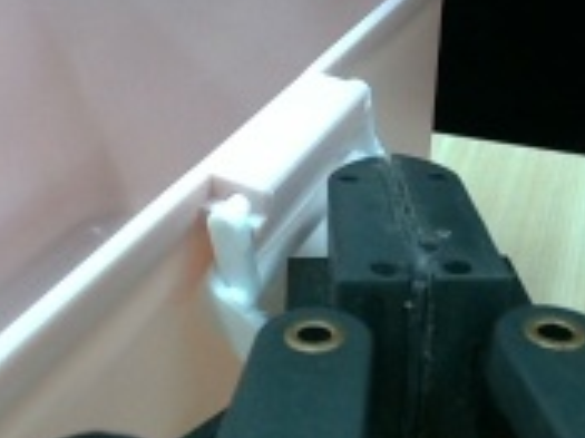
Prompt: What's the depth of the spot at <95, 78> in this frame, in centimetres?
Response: 27.4cm

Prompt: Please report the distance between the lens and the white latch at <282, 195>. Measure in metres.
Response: 0.083m

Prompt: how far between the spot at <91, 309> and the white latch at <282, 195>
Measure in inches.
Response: 1.0in

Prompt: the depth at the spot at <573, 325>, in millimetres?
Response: 68mm

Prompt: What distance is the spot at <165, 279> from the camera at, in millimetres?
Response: 80mm

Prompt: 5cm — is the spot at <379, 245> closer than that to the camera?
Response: no

